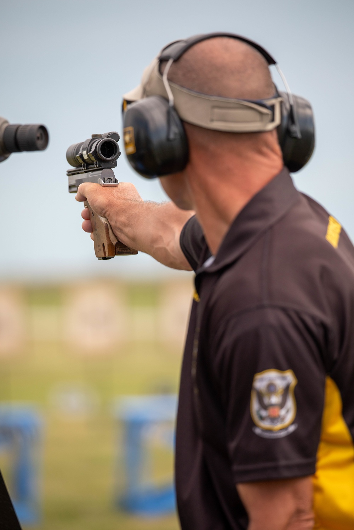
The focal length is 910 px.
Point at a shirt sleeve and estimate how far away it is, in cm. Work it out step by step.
Location: (270, 393)
Endpoints: (267, 307), (274, 477)
Size in pixels = √((274 - 267)² + (477 - 307)²) = 170 px
Actual size ≈ 18.3 cm
Distance = focal length × actual size / size in pixels = 910 × 18.3 / 170 = 98.0 cm
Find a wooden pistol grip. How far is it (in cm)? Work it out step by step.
Location: (105, 239)
Endpoints: (84, 202), (117, 255)
Size in pixels = √((117 - 84)² + (255 - 202)²) = 62 px
Actual size ≈ 10.9 cm
Distance = focal length × actual size / size in pixels = 910 × 10.9 / 62 = 160.0 cm
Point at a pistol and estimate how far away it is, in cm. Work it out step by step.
Location: (101, 174)
Endpoints: (92, 135), (109, 258)
Size in pixels = √((109 - 92)² + (258 - 135)²) = 124 px
Actual size ≈ 21.8 cm
Distance = focal length × actual size / size in pixels = 910 × 21.8 / 124 = 160.0 cm
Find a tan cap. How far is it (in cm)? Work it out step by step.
Location: (209, 106)
Endpoints: (125, 94), (277, 124)
Size in pixels = √((277 - 125)² + (124 - 94)²) = 155 px
Actual size ≈ 17.9 cm
Distance = focal length × actual size / size in pixels = 910 × 17.9 / 155 = 105.1 cm
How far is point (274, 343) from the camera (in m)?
0.964
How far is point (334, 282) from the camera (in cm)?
101.0
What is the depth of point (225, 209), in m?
1.070
